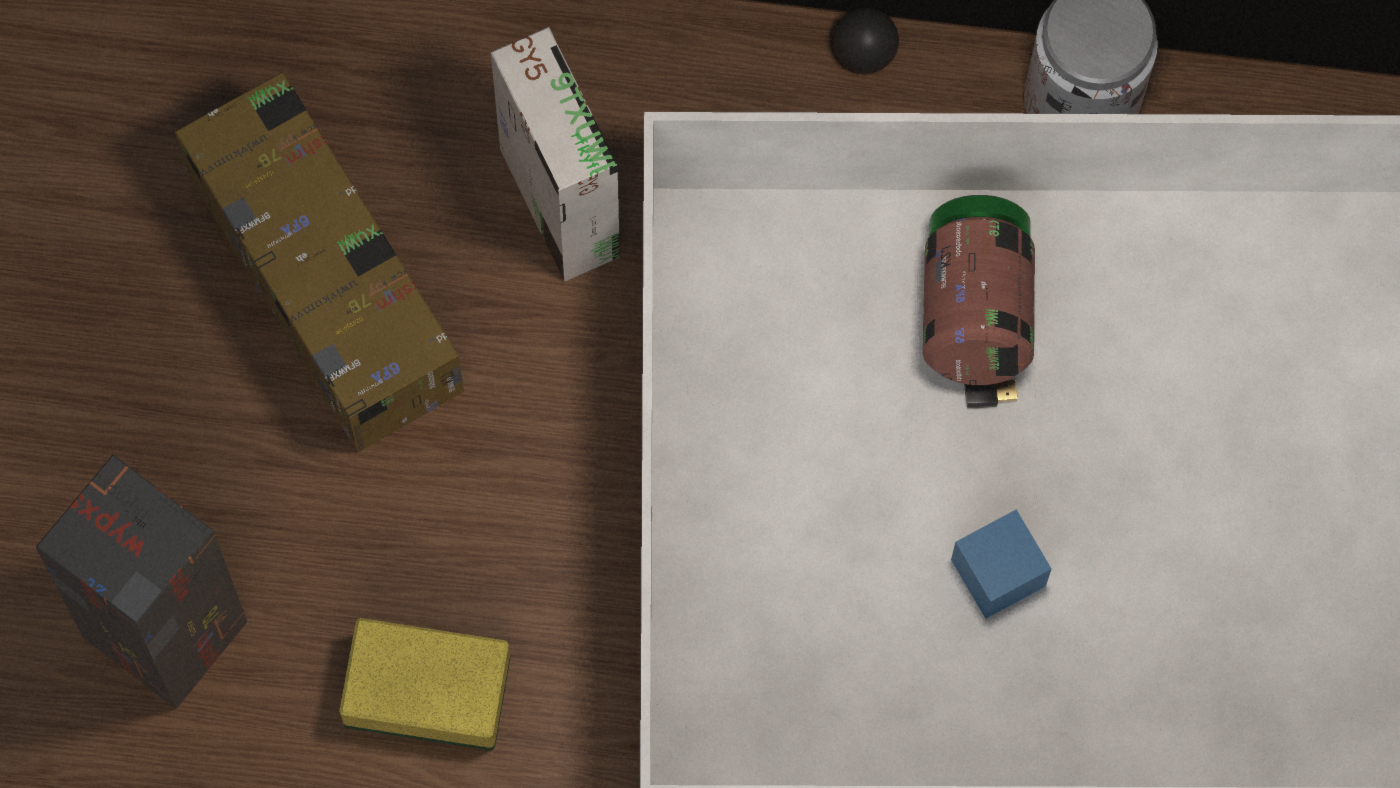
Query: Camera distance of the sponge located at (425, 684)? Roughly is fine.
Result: around 8 ft
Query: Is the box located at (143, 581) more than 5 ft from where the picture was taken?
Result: yes
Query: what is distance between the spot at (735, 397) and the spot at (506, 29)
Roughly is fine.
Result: around 1 ft
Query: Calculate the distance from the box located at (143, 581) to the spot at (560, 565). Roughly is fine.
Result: around 1 ft
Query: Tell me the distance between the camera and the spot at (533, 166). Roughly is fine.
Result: around 8 ft
